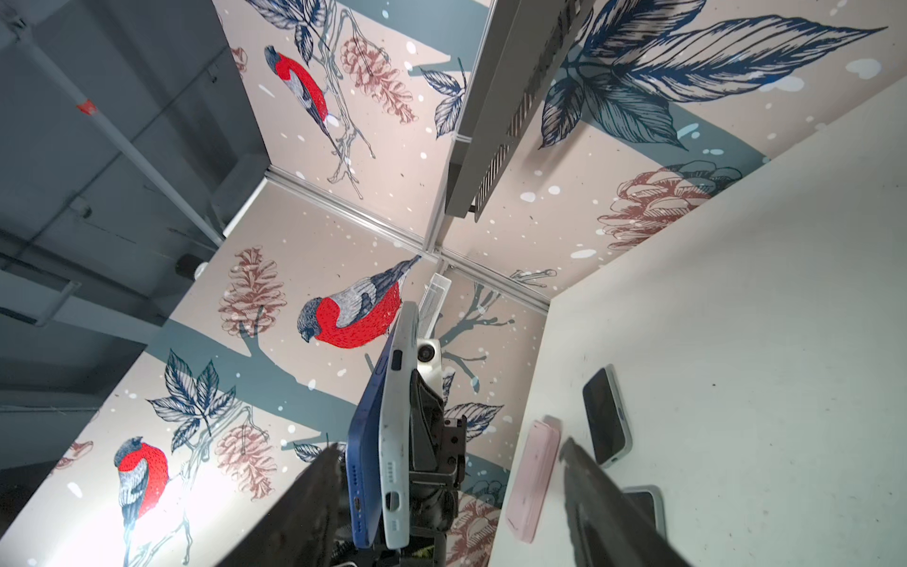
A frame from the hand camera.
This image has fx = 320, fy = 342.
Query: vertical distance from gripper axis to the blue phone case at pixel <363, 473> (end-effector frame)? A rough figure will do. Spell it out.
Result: Down four centimetres
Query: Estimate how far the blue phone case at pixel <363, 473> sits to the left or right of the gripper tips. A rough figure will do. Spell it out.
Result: Left four centimetres
